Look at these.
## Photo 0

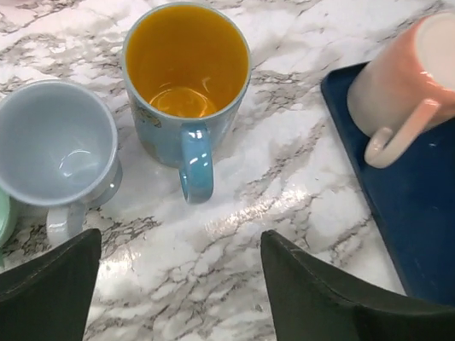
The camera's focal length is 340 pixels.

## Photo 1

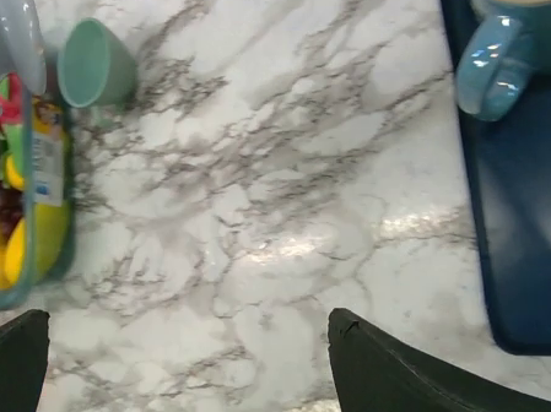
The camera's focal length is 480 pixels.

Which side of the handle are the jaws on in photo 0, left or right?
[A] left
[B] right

[A]

